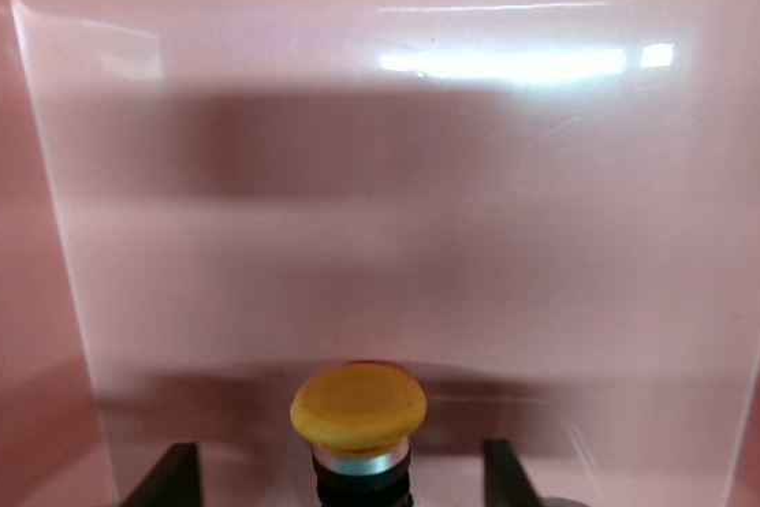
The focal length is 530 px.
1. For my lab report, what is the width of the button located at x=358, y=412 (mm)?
41 millimeters.
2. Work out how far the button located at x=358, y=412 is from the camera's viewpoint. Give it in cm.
15.4 centimeters.
